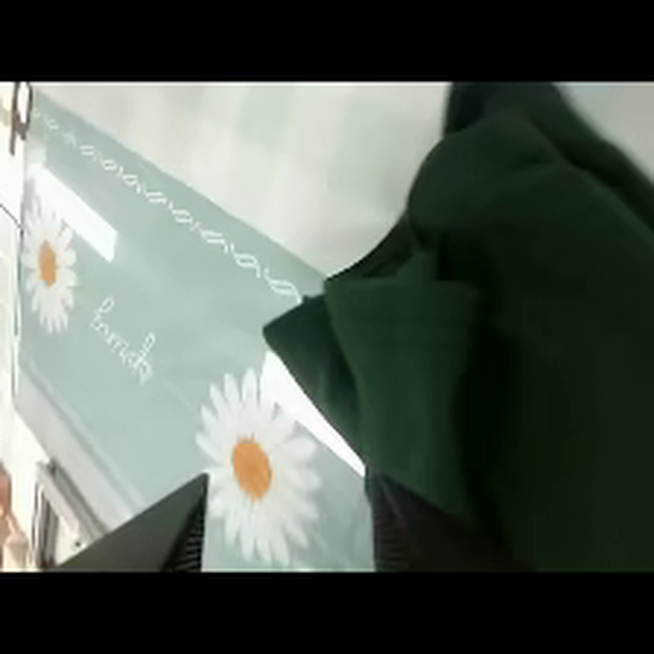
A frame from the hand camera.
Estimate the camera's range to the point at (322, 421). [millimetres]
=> 351 millimetres.
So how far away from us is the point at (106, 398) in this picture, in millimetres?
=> 566 millimetres.
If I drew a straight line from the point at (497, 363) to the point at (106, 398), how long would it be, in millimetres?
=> 385 millimetres.
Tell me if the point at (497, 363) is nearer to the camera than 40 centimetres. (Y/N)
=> Y.
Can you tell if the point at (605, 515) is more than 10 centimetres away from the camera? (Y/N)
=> Y.
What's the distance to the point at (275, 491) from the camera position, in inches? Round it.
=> 16 inches.
